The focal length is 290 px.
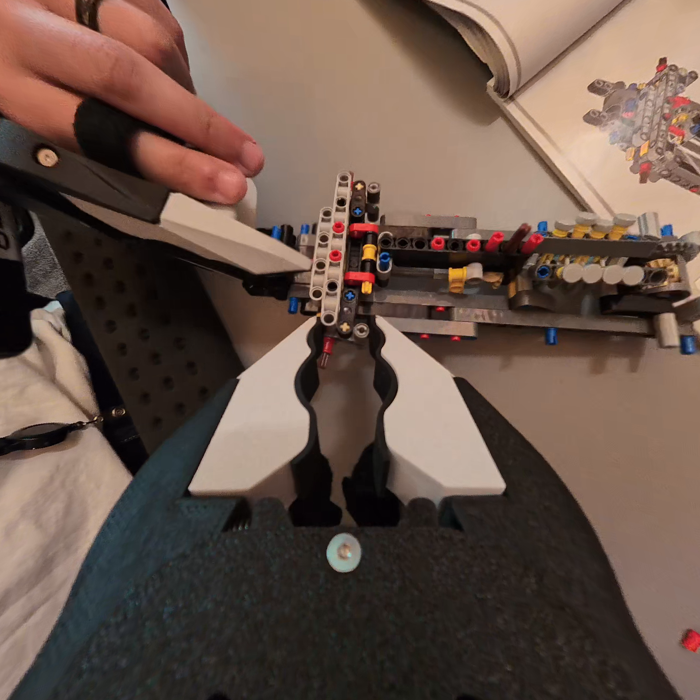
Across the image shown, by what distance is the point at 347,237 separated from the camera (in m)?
0.147

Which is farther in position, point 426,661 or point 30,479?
point 30,479

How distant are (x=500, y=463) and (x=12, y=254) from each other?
0.244 meters

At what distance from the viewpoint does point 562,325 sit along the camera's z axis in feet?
0.489

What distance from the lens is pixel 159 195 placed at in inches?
4.67

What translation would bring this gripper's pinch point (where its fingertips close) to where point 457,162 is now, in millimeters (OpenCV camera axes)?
(71, -107, 39)

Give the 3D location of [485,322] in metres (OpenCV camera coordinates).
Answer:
(0.070, -0.014, 0.152)

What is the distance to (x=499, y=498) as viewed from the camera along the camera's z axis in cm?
6.2

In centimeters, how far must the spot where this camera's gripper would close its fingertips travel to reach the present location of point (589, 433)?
16.0

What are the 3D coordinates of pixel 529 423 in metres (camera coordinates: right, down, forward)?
(0.112, 0.046, 0.184)

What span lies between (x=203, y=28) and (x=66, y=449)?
0.349 m

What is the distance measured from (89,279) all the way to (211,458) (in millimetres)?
254

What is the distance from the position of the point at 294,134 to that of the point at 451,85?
0.364 feet

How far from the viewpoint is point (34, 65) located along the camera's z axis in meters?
0.105

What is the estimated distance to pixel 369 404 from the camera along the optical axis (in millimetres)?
207

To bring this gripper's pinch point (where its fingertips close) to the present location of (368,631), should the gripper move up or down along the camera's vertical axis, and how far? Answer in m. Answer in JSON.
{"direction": "down", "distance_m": 0.055}

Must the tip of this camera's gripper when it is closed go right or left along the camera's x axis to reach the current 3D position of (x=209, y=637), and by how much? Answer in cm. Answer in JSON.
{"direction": "left", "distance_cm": 1.9}

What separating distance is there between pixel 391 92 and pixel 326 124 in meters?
0.048

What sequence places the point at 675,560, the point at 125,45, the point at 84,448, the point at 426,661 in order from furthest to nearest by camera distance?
the point at 84,448, the point at 675,560, the point at 125,45, the point at 426,661

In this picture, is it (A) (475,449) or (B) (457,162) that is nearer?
(A) (475,449)

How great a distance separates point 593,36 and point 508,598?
0.276m

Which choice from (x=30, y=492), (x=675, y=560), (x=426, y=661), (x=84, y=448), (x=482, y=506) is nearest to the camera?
(x=426, y=661)

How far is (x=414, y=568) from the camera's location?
48 millimetres

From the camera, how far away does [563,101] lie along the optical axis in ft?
0.568

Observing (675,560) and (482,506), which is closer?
(482,506)

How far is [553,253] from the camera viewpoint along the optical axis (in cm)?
13.3

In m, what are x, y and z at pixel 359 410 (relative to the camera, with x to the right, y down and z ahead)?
(0.007, 0.043, 0.208)
